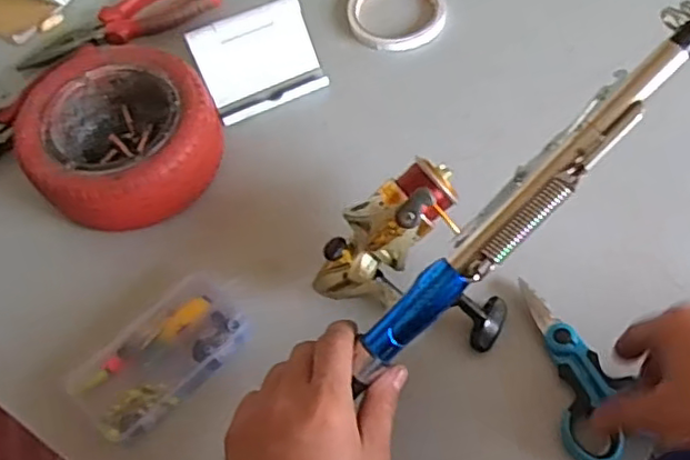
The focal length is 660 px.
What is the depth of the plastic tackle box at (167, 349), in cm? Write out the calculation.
Edges: (87, 418), (230, 301)
True span ≈ 13.5 cm
Apparent span = √((230 − 87)² + (418 − 301)²) = 185 px
Depth = focal length × true span / apparent span = 660 × 13.5 / 185 = 48.2 cm
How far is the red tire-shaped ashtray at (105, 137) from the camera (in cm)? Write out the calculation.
Edges: (12, 137), (224, 137)
True span ≈ 17.2 cm
Apparent span = 224 − 12 = 212 px
Depth = focal length × true span / apparent span = 660 × 17.2 / 212 = 53.5 cm
